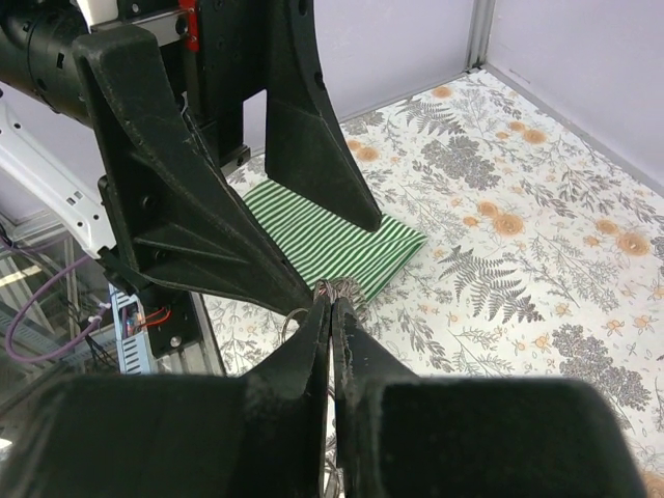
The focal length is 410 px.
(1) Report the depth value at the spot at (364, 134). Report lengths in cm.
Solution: roughly 78.8 centimeters
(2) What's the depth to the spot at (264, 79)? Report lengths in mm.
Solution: roughly 197 millimeters
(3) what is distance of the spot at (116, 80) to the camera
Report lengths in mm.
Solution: roughly 116 millimeters
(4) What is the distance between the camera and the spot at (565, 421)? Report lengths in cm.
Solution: roughly 3.2 centimeters
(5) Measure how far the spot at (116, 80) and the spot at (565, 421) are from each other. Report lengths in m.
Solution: roughly 0.133 meters
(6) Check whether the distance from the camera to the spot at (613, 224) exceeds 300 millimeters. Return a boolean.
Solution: true
